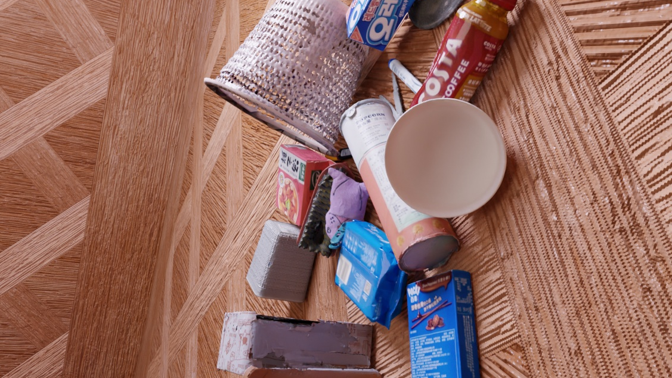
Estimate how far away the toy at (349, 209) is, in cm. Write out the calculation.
Opposite edges: (339, 170), (335, 242)
Real size ≈ 10.3 cm
Size in pixels = √((339 - 335)² + (242 - 170)²) = 72 px
Focal length ≈ 550 px
Distance from the camera = focal length × real size / size in pixels = 550 × 10.3 / 72 = 78.7 cm
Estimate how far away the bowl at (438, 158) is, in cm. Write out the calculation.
Opposite edges: (384, 158), (506, 158)
Real size ≈ 12.4 cm
Size in pixels = 506 - 384 = 122 px
Distance from the camera = focal length × real size / size in pixels = 550 × 12.4 / 122 = 55.9 cm
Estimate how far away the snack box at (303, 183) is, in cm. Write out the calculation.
Opposite edges: (322, 153), (287, 218)
Real size ≈ 12.1 cm
Size in pixels = √((322 - 287)² + (218 - 153)²) = 74 px
Distance from the camera = focal length × real size / size in pixels = 550 × 12.1 / 74 = 89.9 cm
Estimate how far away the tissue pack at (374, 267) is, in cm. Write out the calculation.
Opposite edges: (370, 223), (370, 321)
Real size ≈ 12.3 cm
Size in pixels = 321 - 223 = 98 px
Distance from the camera = focal length × real size / size in pixels = 550 × 12.3 / 98 = 69.0 cm
